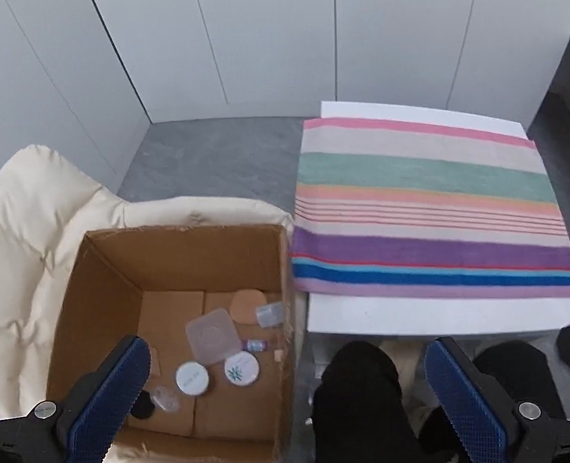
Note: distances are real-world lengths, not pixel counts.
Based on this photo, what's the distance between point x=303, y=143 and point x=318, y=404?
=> 51.4 centimeters
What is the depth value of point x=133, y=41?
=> 109.1 centimeters
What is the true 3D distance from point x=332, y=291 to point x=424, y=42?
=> 99.1 centimeters
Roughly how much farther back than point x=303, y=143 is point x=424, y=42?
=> 27.4 centimeters
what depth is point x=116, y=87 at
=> 118.8 centimeters
